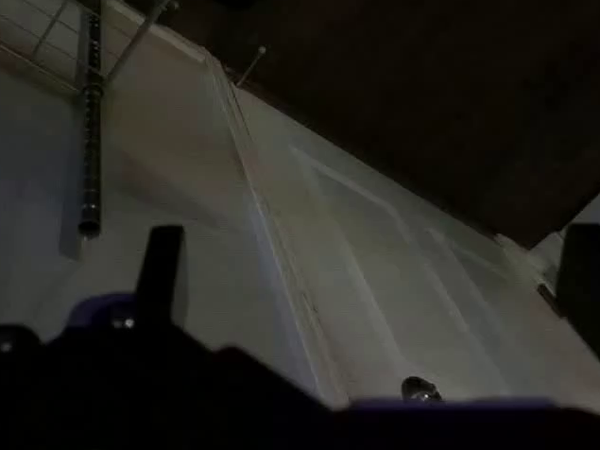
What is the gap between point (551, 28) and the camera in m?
1.541

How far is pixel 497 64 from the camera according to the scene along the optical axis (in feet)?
5.111

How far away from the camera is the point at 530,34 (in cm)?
153.4

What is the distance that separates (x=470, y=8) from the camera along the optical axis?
1.463 meters

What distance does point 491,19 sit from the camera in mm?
1489

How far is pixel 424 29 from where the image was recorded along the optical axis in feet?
4.812

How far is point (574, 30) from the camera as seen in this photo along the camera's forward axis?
1.558 m

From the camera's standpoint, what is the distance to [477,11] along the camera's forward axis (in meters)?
1.472
